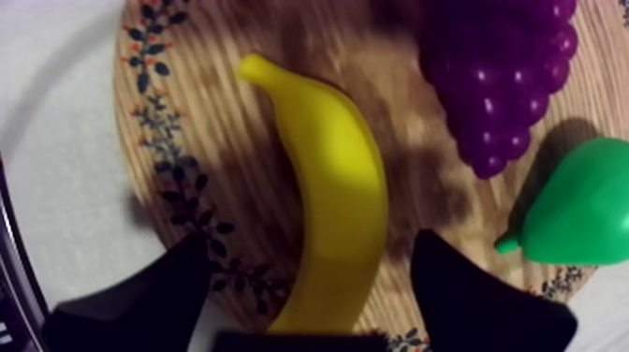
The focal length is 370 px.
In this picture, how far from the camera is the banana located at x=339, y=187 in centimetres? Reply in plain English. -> The camera is 12.3 cm from the banana located at x=339, y=187.
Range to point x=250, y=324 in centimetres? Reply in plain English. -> Approximately 15.8 cm.
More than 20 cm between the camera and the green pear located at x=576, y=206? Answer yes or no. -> no
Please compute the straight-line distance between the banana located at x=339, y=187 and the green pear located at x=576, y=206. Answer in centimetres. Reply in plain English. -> 10.4 cm
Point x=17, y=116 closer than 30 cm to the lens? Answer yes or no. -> yes
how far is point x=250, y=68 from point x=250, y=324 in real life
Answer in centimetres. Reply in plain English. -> 11.3 cm or so.
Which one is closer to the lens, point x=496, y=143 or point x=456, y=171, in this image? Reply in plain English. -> Point x=496, y=143 is closer to the camera.
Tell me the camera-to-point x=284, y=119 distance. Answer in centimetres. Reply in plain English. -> It's roughly 12.9 cm from the lens.
